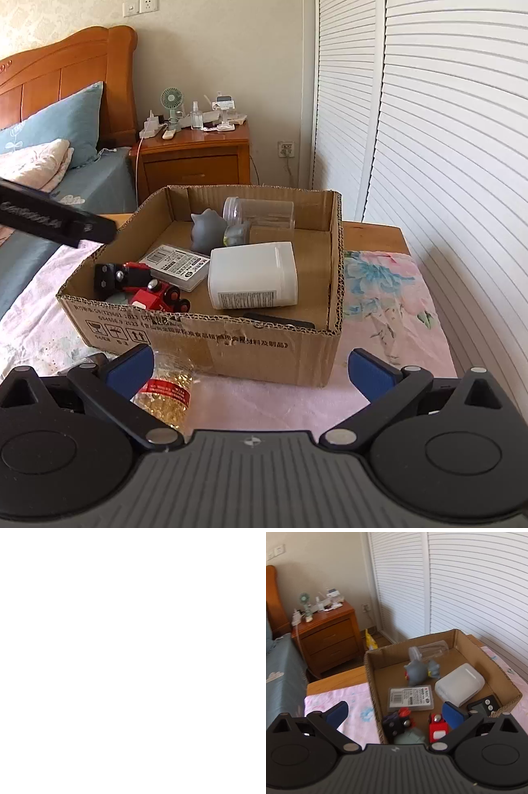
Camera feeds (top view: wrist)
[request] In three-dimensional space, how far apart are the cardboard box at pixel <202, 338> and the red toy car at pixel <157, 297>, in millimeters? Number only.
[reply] 60
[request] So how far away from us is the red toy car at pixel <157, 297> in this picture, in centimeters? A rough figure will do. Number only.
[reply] 25
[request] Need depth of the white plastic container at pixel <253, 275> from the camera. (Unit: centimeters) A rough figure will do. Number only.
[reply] 28
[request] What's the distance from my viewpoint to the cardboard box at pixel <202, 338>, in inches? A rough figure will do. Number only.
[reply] 9
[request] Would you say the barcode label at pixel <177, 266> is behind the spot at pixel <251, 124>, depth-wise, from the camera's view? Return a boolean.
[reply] False
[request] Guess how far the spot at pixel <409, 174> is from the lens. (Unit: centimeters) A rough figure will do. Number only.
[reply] 54
